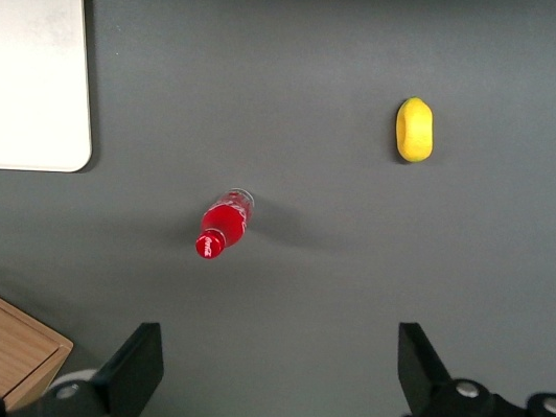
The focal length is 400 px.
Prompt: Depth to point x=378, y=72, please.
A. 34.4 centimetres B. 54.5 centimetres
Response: B.

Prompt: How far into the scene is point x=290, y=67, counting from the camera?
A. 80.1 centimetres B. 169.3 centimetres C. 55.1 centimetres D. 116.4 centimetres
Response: C.

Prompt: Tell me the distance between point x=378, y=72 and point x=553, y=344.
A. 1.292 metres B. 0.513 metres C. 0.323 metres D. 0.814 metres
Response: B.

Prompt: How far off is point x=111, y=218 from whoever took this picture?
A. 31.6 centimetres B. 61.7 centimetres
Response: B.

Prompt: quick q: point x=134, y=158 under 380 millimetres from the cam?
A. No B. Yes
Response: A.

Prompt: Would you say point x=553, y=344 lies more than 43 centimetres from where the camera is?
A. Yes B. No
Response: A.

